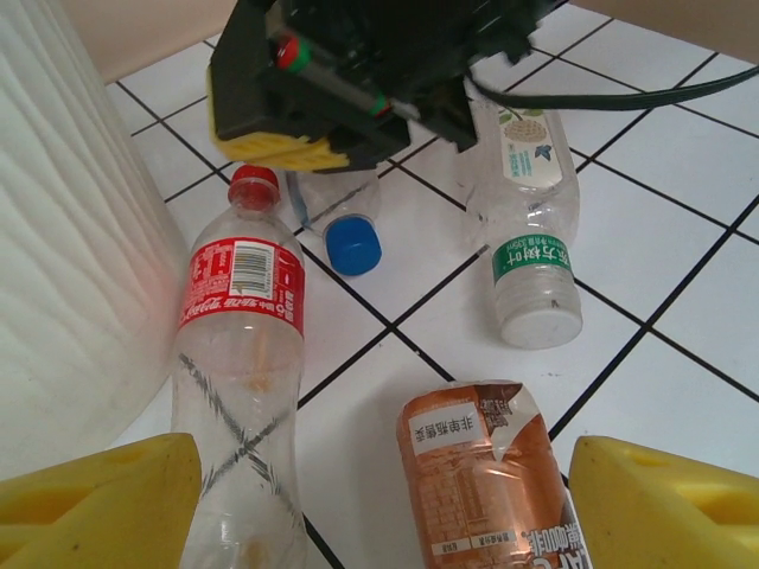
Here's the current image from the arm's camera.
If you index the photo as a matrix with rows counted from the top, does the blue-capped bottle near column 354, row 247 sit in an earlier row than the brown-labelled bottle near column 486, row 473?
Yes.
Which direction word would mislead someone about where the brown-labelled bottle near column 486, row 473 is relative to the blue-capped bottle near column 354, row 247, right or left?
Left.
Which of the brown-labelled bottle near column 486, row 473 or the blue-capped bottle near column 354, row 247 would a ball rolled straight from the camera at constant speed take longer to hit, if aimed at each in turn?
The blue-capped bottle.
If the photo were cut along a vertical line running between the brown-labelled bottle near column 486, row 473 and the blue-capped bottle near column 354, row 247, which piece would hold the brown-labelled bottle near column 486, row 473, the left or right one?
Right.
